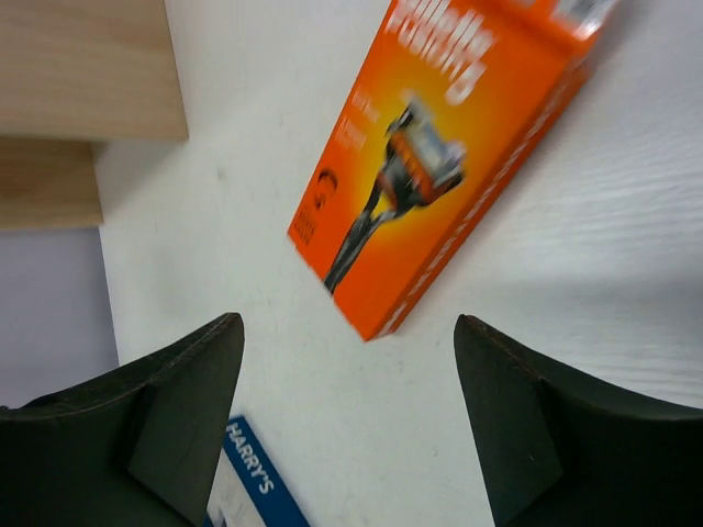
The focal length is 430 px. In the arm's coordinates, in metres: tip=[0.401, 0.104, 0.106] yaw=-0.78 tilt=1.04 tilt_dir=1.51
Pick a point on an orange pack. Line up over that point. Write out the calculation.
Orange pack: at (465, 81)
Going straight down, the gripper lands at: (495, 277)
Error right in the picture ~ -0.005 m
Error up in the picture ~ 0.091 m
Picture right, in the arm's axes = (cos(yaw), sin(yaw)) = (cos(-0.78), sin(-0.78)) = (0.711, -0.703)
Picture up, in the arm's axes = (-sin(yaw), cos(yaw)) = (0.703, 0.711)
Move = error right * picture right + error up * picture up = -0.005 * (0.711, -0.703) + 0.091 * (0.703, 0.711) = (0.060, 0.068) m
New position = tip + move = (0.401, 0.104) + (0.060, 0.068) = (0.461, 0.172) m
Length of the move = sqrt(0.060**2 + 0.068**2) = 0.091 m
Already lined up (within 0.02 m)? 0.091 >= 0.02, so no
